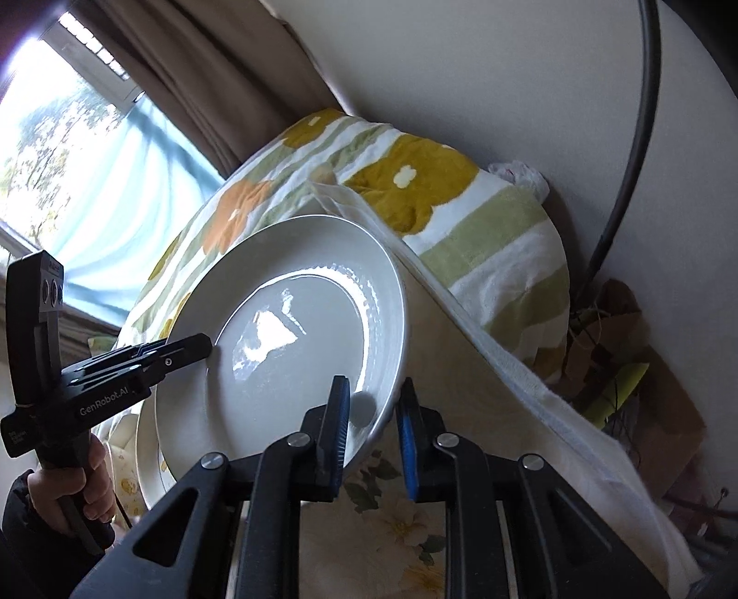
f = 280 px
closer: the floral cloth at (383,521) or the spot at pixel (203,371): The floral cloth at (383,521).
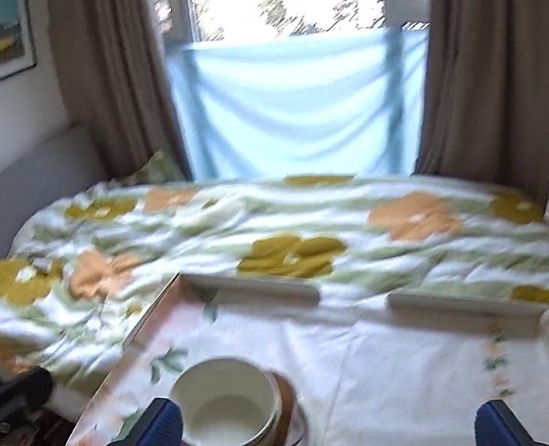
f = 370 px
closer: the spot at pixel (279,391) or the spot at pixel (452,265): The spot at pixel (279,391).
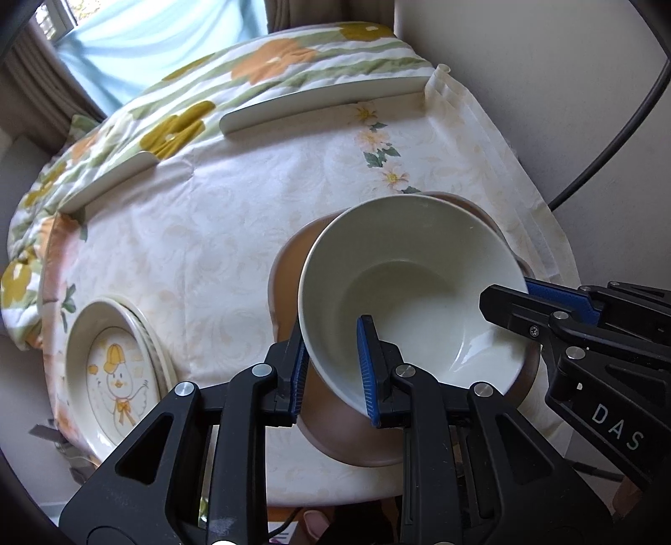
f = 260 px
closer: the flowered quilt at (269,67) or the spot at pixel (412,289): The spot at pixel (412,289).
